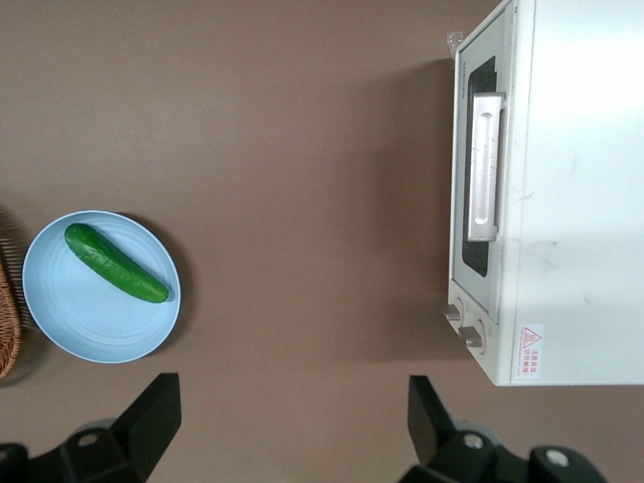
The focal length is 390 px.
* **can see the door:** Yes.
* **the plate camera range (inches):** 22.3
